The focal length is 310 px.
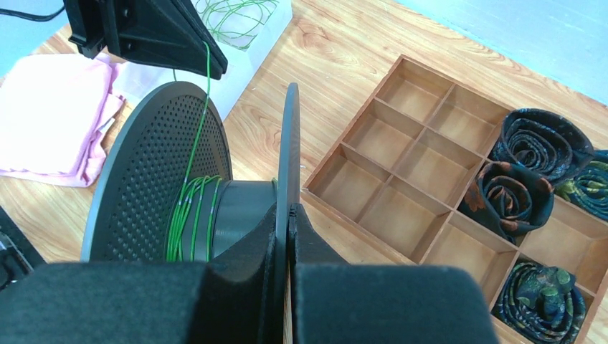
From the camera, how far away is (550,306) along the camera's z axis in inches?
12.72

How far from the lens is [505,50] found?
495mm

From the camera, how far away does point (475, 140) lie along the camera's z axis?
1.483ft

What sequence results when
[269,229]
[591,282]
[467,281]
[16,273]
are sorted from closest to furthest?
[467,281], [269,229], [591,282], [16,273]

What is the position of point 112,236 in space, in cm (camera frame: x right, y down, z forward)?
(-6.9, 2.5, 11.2)

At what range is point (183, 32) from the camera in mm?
233

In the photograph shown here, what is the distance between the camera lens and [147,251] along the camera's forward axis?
0.440 ft

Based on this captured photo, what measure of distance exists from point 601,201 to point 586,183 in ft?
0.081

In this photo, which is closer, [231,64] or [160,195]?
[160,195]

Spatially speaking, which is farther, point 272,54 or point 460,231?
point 272,54

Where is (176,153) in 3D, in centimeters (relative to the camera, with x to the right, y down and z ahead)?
(-6.4, -0.9, 16.0)

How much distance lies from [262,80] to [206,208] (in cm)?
40.8

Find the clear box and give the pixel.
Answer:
(244, 36)

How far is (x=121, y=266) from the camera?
3.3 cm

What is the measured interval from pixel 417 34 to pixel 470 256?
37.3 centimetres

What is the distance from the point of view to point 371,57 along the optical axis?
523 millimetres

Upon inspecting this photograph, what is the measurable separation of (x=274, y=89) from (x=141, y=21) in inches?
11.83

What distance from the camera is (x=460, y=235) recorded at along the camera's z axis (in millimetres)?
410
